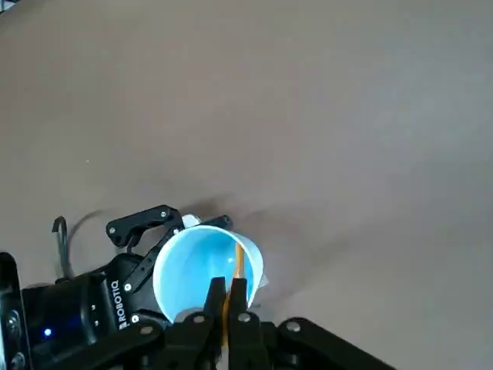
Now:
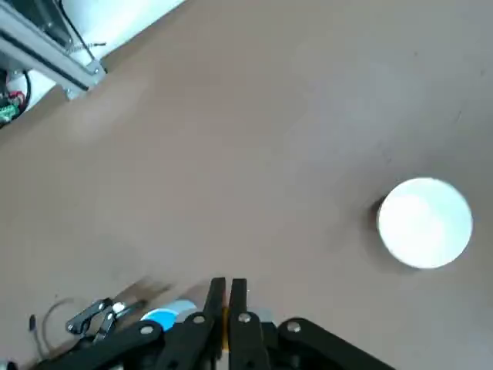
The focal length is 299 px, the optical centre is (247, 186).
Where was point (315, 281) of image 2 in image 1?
[474, 222]
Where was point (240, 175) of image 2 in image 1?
[344, 47]
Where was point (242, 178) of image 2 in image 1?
[346, 51]
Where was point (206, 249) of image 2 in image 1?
[281, 159]
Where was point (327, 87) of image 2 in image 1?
out of view
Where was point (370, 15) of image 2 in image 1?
out of view
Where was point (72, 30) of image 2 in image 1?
out of view
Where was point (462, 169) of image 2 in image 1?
out of view
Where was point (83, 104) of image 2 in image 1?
out of view
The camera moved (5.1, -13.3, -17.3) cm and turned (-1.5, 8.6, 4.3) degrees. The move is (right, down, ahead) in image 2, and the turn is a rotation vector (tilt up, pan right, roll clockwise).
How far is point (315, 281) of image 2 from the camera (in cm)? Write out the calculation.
Same point in image 1: (474, 222)
Lens distortion: small
Corrected for the turn = (474, 222) rotated by (1.5, -8.6, -4.3) degrees = (411, 197)
Shift in x = 411 - 315 = 96 px
Pixels from centre = 411 - 247 = 164 px
Depth = (focal length * move right - pixels from centre * move ahead) / shift = (299 * 5.1 - 164 * (-17.3)) / 96 = (1524.9 - (-2837.2)) / 96 = 4362.1 / 96 = 45.4 cm
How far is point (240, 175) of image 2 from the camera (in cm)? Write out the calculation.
Same point in image 1: (344, 47)
Lens distortion: small
Corrected for the turn = (344, 47) rotated by (1.5, -8.6, -4.3) degrees = (287, 37)
Shift in y = 37 - 175 = -138 px
Pixels from centre = 37 - 186 = -149 px
Depth = (focal length * move down - pixels from centre * move ahead) / shift = (299 * (-13.3) - (-149) * (-17.3)) / (-138) = (-3976.7 - 2577.7) / (-138) = -6554.4 / (-138) = 47.5 cm
